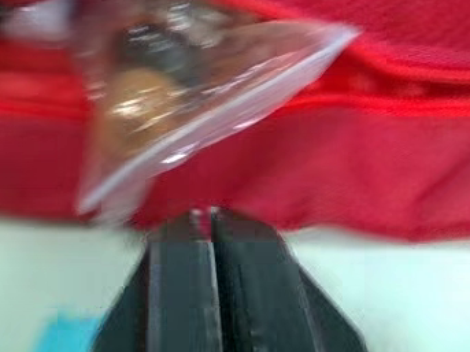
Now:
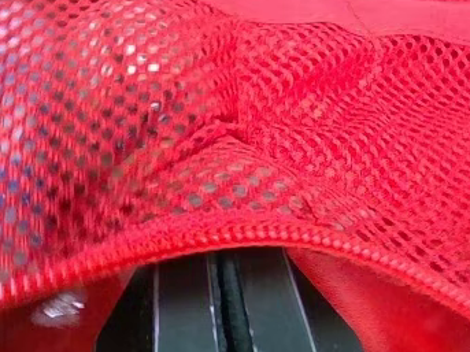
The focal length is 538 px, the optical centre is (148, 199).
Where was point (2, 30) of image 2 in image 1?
out of view
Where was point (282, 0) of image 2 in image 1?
out of view
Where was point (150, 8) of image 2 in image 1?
out of view
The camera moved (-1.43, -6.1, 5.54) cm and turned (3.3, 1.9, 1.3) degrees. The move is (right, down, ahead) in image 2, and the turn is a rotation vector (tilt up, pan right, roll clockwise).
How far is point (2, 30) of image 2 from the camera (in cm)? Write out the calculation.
In image 1: out of view, so can't triangulate
Depth ~ 11.3 cm
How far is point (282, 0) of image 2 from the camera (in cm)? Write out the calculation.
In image 1: out of view, so can't triangulate
Depth ~ 14.7 cm
